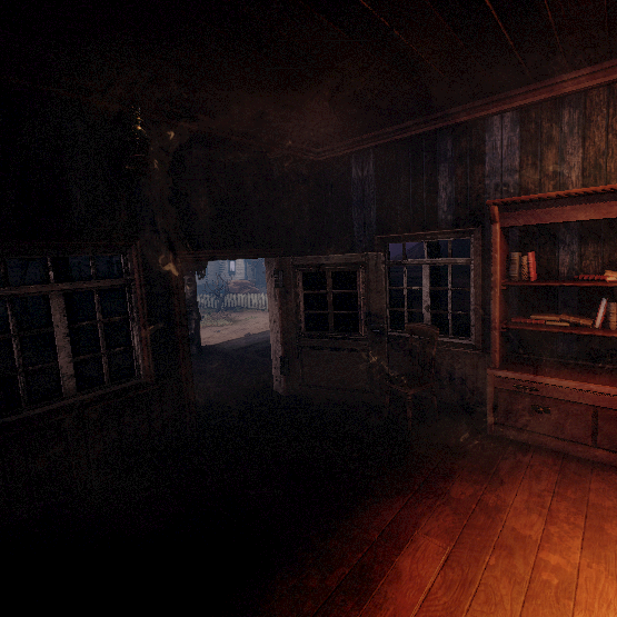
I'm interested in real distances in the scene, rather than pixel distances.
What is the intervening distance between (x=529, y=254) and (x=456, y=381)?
1986 millimetres

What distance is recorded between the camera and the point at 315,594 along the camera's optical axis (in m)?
2.39

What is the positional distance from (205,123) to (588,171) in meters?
4.42

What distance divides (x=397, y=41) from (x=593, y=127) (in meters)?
2.35

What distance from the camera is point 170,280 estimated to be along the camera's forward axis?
13.9ft

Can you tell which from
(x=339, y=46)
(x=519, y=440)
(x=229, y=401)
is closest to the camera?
(x=339, y=46)

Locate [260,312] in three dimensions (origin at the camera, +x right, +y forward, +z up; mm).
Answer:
(-2738, 20771, -199)

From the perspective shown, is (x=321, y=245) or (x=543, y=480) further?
(x=321, y=245)

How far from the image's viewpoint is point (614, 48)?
122 inches

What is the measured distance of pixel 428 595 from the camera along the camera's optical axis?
231cm

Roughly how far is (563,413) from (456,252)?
5879cm

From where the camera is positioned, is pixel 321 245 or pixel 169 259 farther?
pixel 321 245

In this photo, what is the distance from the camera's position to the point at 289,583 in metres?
2.49

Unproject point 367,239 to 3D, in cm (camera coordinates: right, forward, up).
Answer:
(94, 559, 111)

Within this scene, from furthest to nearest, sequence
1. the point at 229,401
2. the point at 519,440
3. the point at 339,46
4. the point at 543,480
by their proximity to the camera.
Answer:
the point at 229,401
the point at 519,440
the point at 543,480
the point at 339,46

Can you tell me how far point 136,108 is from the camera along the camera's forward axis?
12.4ft

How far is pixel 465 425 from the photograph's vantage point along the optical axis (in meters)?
4.39

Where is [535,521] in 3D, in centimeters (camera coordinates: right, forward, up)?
(180, 281, -169)

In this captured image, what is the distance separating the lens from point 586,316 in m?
3.84

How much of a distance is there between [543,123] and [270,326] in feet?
14.5

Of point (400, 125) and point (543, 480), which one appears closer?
point (543, 480)

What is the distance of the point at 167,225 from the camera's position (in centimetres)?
418

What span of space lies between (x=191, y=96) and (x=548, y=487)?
17.1ft
